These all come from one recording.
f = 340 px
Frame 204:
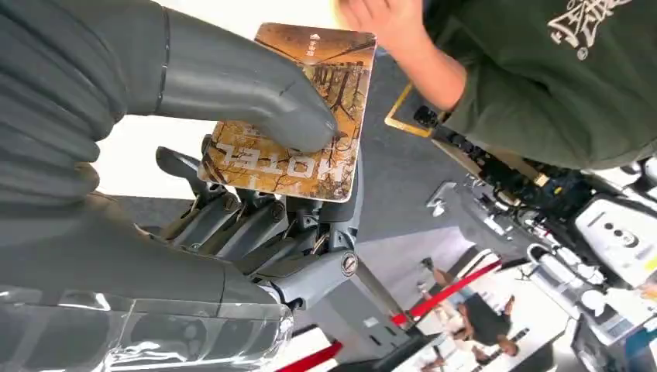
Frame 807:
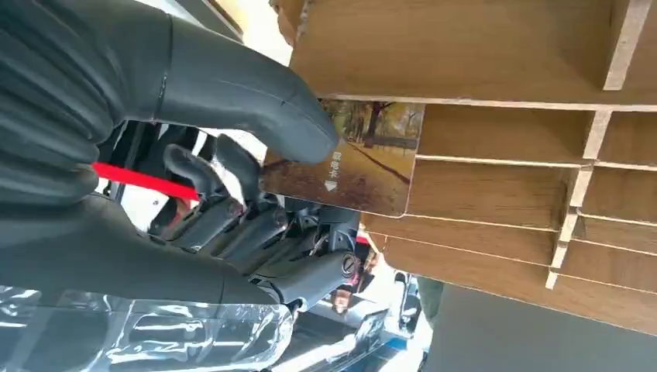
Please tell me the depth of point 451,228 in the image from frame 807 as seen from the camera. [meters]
0.197
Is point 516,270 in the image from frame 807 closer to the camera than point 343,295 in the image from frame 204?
yes
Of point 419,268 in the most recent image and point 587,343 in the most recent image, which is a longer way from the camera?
point 587,343 in the most recent image
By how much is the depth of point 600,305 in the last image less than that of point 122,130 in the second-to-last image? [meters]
0.159
